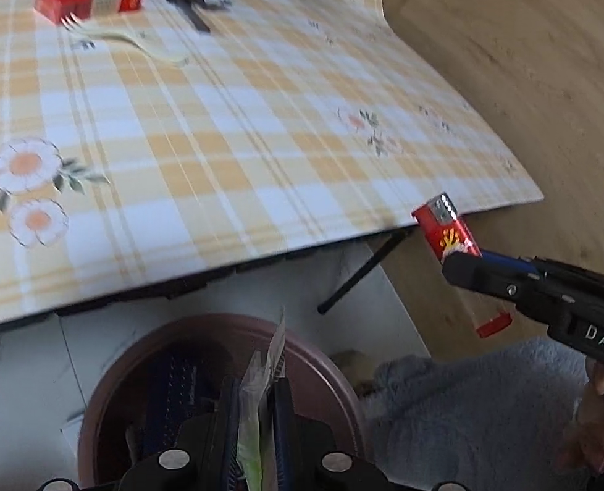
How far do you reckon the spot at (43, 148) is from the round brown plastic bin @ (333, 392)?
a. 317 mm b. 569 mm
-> a
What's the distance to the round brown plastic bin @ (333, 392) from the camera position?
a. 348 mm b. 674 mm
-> a
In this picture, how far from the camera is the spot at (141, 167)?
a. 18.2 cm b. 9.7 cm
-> a
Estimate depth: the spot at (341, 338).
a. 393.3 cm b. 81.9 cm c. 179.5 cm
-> b
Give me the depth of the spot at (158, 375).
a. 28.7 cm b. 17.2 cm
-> a
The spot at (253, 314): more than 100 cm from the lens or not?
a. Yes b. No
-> b
